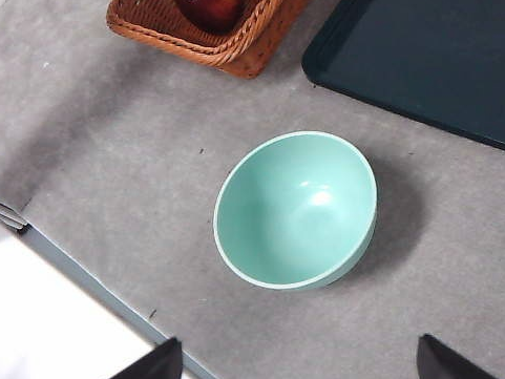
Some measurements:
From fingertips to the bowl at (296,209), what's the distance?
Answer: About 26.9 cm
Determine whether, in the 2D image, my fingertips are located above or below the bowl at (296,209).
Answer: Below
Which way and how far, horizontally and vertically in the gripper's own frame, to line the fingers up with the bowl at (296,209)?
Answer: 0.2 cm to the left and 4.6 cm down
